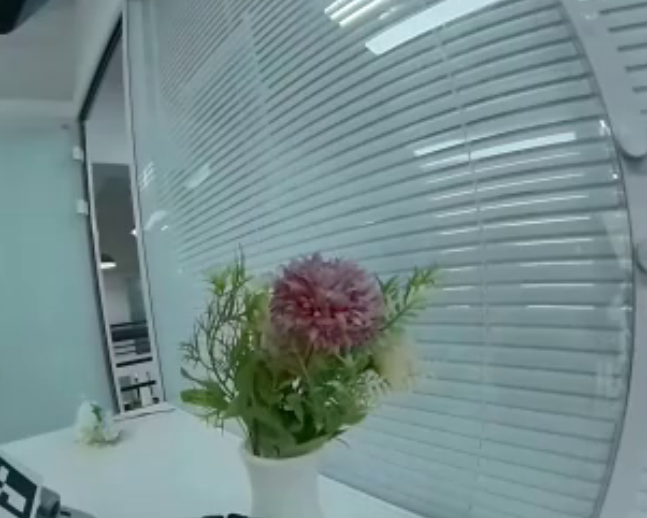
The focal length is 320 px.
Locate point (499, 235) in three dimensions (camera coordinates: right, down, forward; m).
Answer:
(0.201, -0.033, 0.379)

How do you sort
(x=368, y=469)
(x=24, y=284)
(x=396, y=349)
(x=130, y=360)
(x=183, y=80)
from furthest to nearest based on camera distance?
1. (x=130, y=360)
2. (x=24, y=284)
3. (x=183, y=80)
4. (x=368, y=469)
5. (x=396, y=349)

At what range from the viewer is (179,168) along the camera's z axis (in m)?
0.820

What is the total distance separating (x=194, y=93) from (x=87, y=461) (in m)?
0.920

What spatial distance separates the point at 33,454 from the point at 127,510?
0.407 meters

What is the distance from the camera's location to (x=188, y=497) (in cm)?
38.9

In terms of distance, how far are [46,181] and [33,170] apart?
0.322ft

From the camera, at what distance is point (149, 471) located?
0.454m

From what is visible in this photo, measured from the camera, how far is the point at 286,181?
0.588 metres

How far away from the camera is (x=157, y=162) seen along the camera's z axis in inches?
35.44

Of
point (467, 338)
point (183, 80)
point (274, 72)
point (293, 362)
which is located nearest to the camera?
point (293, 362)

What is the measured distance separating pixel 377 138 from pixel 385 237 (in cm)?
14.1

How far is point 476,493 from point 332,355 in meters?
0.359

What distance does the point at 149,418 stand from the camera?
72.8 cm

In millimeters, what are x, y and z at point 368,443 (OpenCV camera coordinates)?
(83, 280, 463)

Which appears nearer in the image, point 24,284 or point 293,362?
point 293,362

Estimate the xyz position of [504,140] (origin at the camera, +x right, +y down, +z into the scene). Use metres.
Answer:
(0.207, -0.139, 0.376)

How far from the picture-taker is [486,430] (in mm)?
361

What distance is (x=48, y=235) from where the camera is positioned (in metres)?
1.384

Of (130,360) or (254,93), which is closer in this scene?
(254,93)

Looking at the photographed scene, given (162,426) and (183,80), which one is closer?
(162,426)

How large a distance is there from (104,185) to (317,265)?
2.106 metres

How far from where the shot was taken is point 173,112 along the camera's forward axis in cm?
84.3
